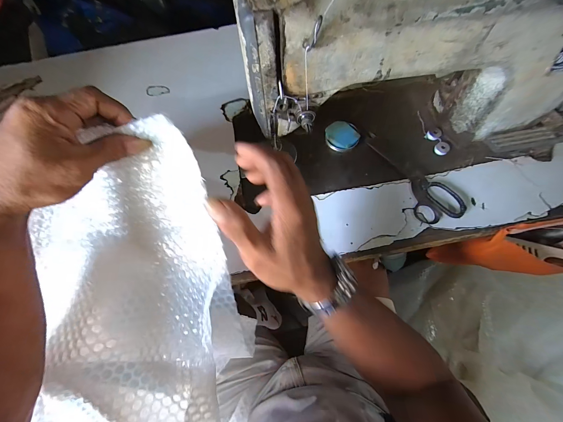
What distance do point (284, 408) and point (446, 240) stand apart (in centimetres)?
35.3

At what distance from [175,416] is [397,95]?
0.578m

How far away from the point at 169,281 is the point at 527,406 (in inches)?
43.63

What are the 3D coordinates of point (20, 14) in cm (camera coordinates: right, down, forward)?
(-67.2, -50.5, 63.1)

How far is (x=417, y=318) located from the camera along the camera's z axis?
2.745 ft

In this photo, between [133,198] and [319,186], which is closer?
[133,198]

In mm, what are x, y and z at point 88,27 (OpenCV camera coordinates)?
(-555, -530, 707)

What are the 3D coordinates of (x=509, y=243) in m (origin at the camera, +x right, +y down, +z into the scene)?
(0.344, 0.050, 0.371)

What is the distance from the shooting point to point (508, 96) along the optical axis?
0.306 meters

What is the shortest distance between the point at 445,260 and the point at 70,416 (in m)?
0.664

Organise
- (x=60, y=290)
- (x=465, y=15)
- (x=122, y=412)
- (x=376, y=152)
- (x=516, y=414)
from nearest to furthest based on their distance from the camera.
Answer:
1. (x=465, y=15)
2. (x=122, y=412)
3. (x=60, y=290)
4. (x=376, y=152)
5. (x=516, y=414)

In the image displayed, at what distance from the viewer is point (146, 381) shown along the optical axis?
0.287 meters

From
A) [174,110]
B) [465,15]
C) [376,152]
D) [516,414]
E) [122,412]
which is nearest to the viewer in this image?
[465,15]

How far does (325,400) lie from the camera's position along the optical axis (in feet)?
1.210

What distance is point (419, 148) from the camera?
40.6 centimetres

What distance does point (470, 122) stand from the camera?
1.187 ft

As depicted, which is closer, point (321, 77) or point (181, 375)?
point (321, 77)

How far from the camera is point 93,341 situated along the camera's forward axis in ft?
0.894

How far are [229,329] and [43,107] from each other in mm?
303

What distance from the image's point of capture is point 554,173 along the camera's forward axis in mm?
379

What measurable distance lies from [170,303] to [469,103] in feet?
1.592

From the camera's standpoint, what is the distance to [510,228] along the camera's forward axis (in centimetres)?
35.8

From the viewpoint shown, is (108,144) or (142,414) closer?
(108,144)
